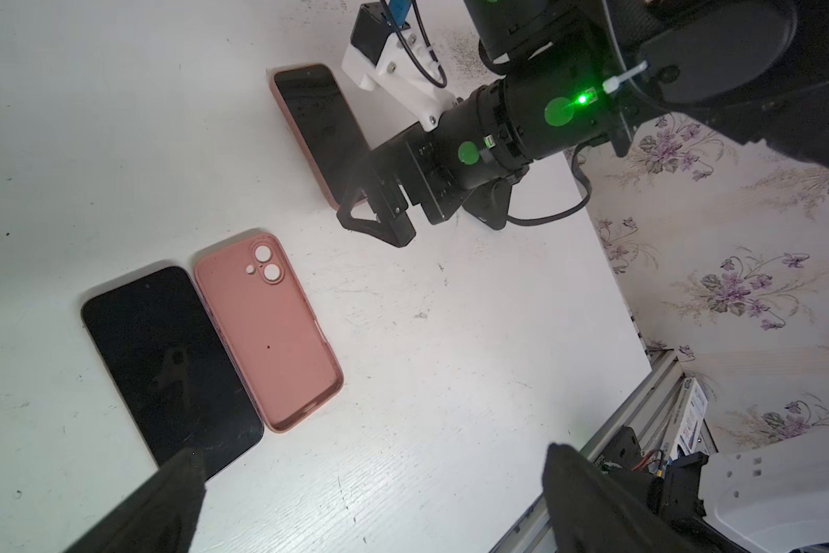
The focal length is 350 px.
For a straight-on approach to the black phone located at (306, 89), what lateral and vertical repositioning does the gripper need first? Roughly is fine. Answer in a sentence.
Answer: Depth aside, aligning with the black phone located at (306, 89) needs a move of 8 cm left and 8 cm up.
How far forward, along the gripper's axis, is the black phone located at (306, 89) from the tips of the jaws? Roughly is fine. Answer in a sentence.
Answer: Measured along the approach axis, the fingertips are short of the black phone located at (306, 89) by 35 cm.
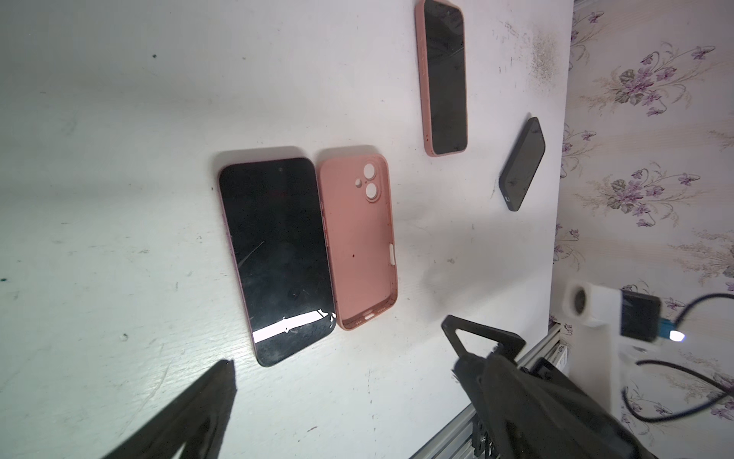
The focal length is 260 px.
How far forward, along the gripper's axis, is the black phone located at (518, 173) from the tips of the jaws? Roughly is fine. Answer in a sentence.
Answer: Measured along the approach axis, the fingertips are short of the black phone located at (518, 173) by 36 cm.
